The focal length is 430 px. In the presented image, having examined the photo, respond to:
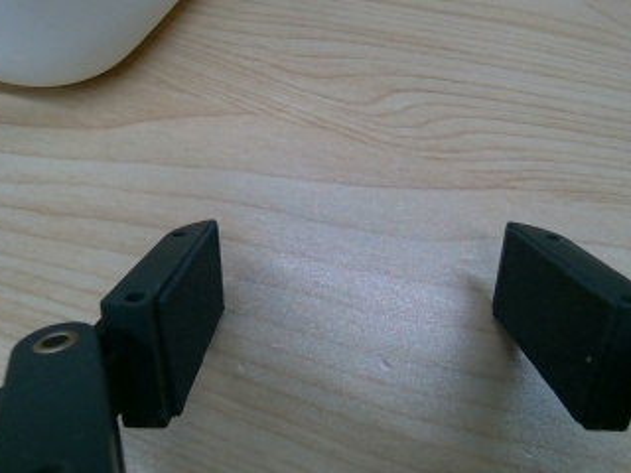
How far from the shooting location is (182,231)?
91 millimetres

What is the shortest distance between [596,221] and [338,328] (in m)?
0.087

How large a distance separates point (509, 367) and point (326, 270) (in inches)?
2.16

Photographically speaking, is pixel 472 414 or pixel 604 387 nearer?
pixel 604 387

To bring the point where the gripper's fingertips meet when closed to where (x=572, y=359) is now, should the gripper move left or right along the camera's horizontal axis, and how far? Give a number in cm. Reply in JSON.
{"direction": "right", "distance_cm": 3.4}

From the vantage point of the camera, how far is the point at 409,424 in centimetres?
10.7

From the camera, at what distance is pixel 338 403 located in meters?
0.109

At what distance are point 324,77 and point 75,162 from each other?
0.091 metres

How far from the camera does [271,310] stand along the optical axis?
120 millimetres

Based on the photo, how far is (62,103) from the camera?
15.5 centimetres

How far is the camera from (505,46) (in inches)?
6.48

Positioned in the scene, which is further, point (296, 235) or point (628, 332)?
point (296, 235)

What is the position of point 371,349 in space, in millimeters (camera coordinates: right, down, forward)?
(15, 31, 115)

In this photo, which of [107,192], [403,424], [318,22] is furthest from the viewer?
[318,22]

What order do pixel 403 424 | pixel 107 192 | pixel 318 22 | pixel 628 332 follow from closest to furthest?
1. pixel 628 332
2. pixel 403 424
3. pixel 107 192
4. pixel 318 22

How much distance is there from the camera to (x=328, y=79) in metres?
0.158

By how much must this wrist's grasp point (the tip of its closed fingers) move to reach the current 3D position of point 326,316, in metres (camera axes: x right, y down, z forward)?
(-0.008, 0.014, 0.007)

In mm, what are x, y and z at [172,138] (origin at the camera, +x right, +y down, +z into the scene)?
(-49, -33, 147)

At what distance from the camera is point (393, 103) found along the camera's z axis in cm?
15.3

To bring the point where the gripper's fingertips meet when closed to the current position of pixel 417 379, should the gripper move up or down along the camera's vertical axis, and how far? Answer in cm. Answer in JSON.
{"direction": "down", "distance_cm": 2.9}

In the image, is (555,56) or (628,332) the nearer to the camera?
(628,332)

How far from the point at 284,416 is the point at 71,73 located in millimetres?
131

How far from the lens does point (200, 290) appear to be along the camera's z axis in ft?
0.269

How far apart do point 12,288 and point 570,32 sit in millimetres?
217

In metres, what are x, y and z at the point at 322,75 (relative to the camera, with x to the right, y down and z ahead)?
(0.003, -0.060, 0.159)

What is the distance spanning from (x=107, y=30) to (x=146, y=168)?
49 millimetres

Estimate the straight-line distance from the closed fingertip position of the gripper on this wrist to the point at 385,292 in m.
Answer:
0.015
